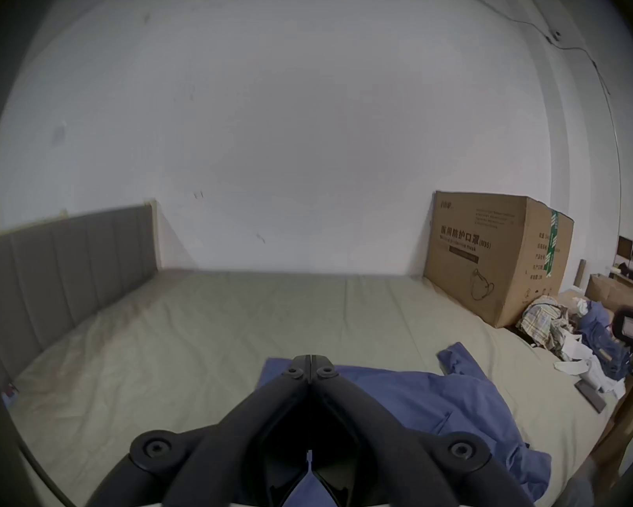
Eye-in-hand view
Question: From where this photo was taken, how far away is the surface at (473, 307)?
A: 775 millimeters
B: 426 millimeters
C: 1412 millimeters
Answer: A

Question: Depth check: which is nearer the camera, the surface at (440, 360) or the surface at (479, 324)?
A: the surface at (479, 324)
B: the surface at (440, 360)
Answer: B

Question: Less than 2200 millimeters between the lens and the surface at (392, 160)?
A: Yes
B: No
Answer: A

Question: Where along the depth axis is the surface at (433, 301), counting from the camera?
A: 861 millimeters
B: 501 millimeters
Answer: A

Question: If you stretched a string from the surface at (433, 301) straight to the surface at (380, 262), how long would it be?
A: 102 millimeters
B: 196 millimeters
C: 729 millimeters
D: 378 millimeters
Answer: D

